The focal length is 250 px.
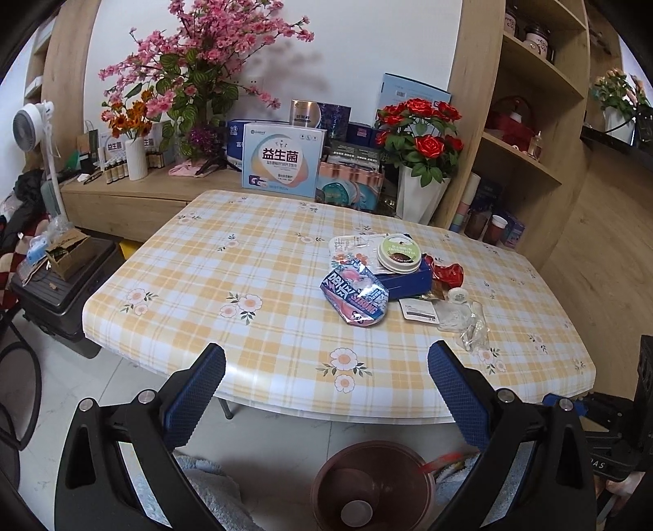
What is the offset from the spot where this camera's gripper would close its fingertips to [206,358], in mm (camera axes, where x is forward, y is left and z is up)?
(-40, 48, -1)

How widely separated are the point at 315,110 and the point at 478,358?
2.849 ft

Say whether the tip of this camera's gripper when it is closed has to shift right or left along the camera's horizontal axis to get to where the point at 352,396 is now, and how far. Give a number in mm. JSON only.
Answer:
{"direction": "right", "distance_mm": 37}

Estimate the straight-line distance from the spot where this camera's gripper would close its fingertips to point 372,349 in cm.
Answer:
25.2

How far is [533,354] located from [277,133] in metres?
0.93

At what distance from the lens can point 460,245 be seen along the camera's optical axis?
69.1 cm

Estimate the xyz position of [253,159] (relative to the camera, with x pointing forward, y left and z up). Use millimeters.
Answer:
(776, 245, 381)

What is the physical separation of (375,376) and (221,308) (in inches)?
10.02

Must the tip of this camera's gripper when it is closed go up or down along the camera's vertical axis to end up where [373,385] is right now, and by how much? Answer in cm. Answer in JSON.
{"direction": "down", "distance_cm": 11.8}

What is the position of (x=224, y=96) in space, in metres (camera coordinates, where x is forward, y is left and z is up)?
(0.774, 0.405, 0.707)

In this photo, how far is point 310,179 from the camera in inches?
31.49

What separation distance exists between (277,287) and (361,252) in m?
0.18

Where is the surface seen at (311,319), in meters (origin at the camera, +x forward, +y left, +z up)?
(0.387, 0.021, -0.074)

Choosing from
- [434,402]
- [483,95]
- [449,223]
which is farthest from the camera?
[449,223]

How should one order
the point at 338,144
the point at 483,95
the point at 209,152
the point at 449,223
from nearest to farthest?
the point at 483,95, the point at 449,223, the point at 338,144, the point at 209,152

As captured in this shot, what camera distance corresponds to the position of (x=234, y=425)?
0.63 m

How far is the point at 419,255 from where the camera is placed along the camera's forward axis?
45.1 centimetres

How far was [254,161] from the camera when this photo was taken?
2.562 ft

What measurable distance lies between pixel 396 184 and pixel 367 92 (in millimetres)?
410

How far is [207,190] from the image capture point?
0.80 m

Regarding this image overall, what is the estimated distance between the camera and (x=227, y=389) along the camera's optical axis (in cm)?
28.8

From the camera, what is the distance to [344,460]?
47.3 cm

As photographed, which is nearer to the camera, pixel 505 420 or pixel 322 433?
pixel 505 420

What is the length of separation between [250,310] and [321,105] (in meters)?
0.74

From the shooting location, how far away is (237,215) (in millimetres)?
613

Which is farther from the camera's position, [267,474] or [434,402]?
[267,474]
